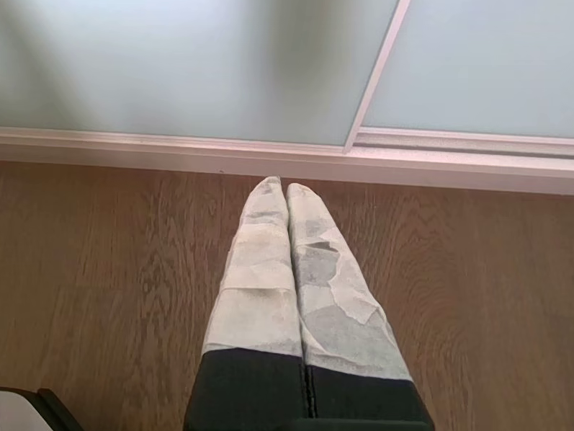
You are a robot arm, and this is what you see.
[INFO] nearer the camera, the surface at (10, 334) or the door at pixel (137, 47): the door at pixel (137, 47)
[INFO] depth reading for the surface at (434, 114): 69 cm
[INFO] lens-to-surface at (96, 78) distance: 63 cm
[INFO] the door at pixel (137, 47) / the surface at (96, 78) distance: 10 cm
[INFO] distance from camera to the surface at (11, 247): 73 cm
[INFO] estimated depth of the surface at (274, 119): 71 cm
